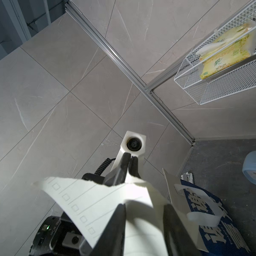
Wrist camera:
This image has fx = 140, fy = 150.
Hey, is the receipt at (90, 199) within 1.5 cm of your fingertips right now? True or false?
False
